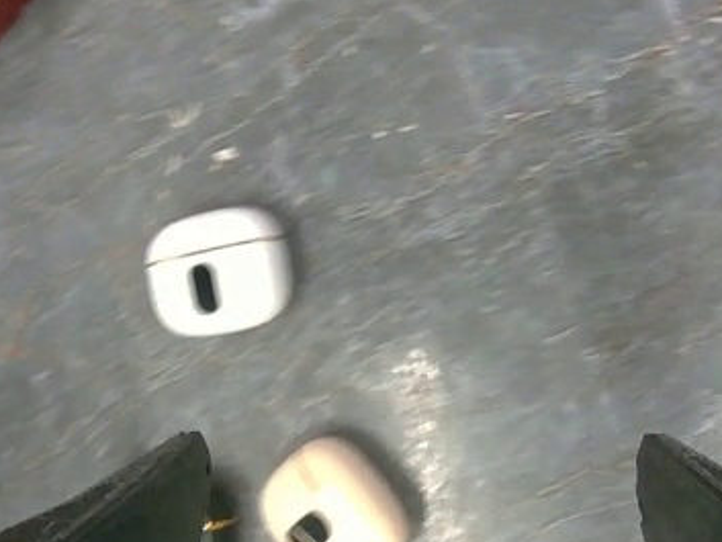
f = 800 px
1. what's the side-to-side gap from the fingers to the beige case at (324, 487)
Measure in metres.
0.035 metres to the left
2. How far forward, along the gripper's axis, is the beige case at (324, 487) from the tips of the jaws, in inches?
2.5 inches
